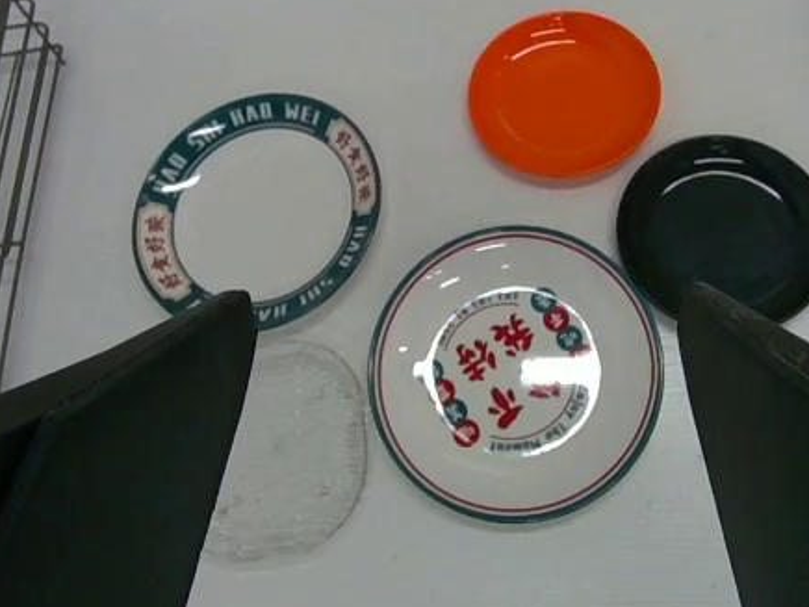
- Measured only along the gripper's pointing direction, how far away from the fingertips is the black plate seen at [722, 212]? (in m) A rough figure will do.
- 0.26 m
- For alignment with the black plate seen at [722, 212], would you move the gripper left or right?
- right
